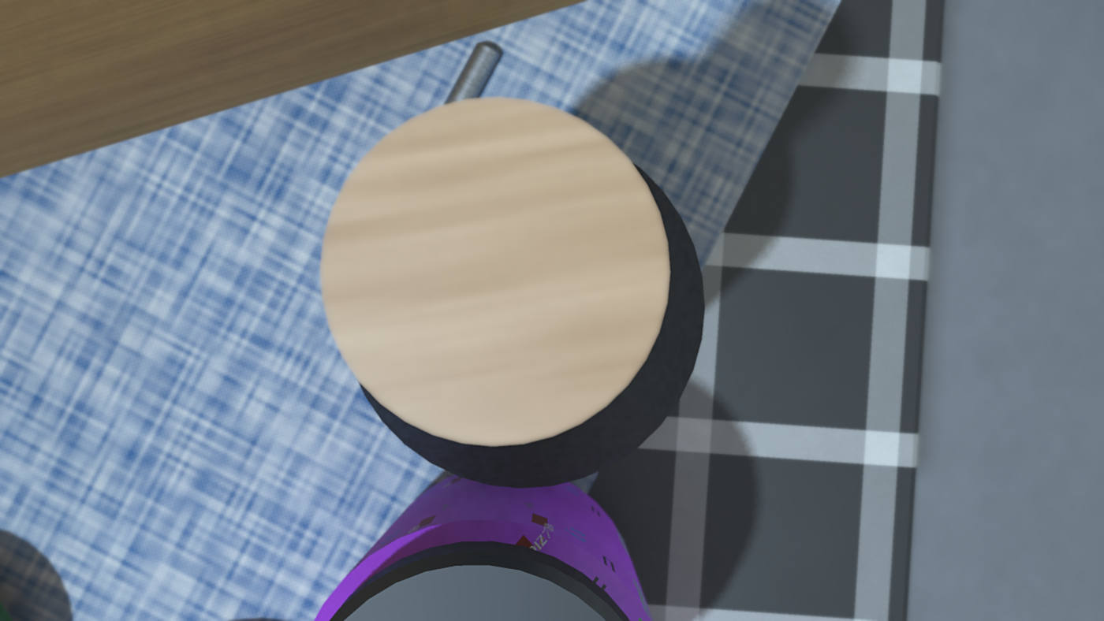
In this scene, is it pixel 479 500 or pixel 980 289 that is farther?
pixel 980 289

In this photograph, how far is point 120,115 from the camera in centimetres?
30.9

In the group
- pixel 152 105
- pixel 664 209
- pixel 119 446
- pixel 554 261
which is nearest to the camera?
pixel 554 261

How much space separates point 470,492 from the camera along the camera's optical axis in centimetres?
26.9

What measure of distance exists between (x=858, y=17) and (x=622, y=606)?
196 mm

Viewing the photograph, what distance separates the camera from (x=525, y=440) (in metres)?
0.100

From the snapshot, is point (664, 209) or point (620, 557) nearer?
point (664, 209)

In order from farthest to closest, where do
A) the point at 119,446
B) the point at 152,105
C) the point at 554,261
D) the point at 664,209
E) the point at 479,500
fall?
1. the point at 119,446
2. the point at 152,105
3. the point at 479,500
4. the point at 664,209
5. the point at 554,261

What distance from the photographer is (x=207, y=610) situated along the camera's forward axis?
1.081 feet

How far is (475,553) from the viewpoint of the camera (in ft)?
0.674

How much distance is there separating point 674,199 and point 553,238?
0.773 feet

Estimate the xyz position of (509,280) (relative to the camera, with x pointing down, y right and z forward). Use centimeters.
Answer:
(-0.3, -0.4, 10.1)

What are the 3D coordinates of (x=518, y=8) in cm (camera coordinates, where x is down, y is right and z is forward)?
(-8.3, -0.9, 32.1)

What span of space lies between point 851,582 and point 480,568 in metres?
0.164

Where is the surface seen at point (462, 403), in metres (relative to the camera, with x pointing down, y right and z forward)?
(0.008, -0.008, 0.100)

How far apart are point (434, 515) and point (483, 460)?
2.58 inches

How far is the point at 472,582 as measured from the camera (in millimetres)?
204

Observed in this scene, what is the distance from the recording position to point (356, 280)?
10.1 cm

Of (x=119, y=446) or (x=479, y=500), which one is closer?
(x=479, y=500)

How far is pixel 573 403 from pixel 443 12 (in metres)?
0.223

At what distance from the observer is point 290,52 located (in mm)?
299

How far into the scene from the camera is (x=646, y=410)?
18.0 cm
